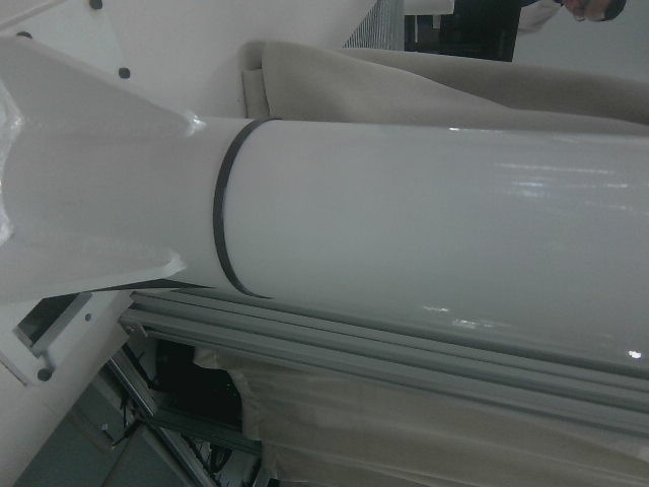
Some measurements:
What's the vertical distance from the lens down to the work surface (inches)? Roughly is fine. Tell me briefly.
It's 13 in up.
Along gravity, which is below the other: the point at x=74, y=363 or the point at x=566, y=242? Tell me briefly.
It's the point at x=74, y=363.
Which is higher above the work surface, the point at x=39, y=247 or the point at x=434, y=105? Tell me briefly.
The point at x=434, y=105 is higher.
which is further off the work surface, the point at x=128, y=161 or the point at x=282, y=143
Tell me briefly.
The point at x=282, y=143 is higher.
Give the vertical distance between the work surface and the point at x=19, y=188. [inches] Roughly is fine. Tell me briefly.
Its height is 1 in.
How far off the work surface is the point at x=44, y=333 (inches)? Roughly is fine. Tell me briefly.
Its height is 0 in.
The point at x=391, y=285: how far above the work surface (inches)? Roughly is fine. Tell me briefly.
Its height is 12 in.
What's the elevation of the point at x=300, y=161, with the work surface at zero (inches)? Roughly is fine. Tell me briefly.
It's 9 in up.
